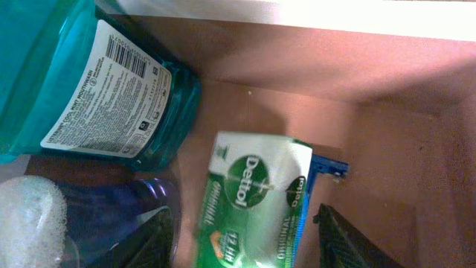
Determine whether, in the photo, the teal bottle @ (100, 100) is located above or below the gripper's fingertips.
Above.
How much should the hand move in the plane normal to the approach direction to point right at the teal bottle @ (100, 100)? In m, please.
0.061 metres to the left / 0.040 metres up.
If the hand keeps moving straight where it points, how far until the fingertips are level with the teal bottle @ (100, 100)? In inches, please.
1.2 inches.
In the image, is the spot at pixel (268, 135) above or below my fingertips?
Above.
